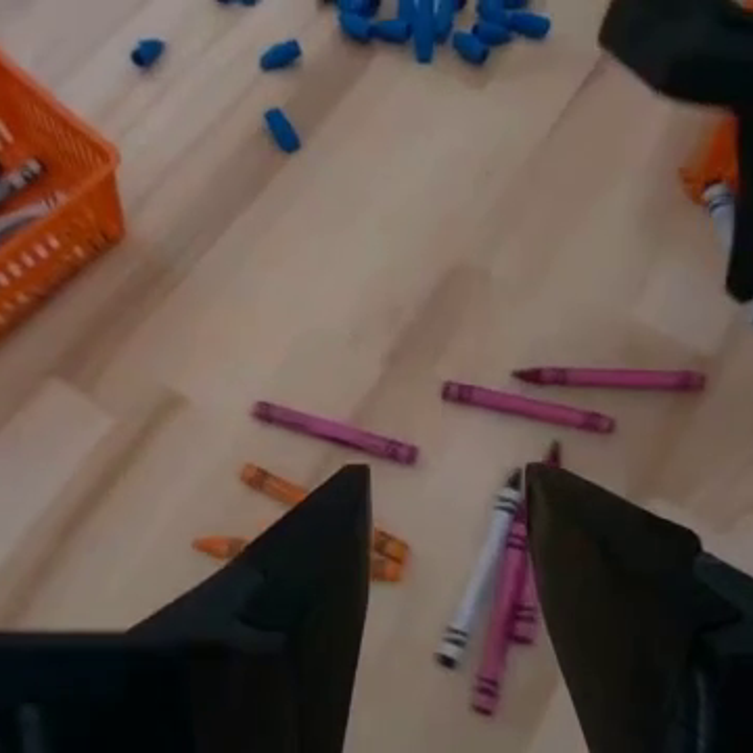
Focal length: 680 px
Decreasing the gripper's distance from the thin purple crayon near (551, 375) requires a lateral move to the right.
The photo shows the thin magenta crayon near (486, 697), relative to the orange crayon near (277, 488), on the right.
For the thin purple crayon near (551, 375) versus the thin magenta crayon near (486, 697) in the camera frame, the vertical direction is up.
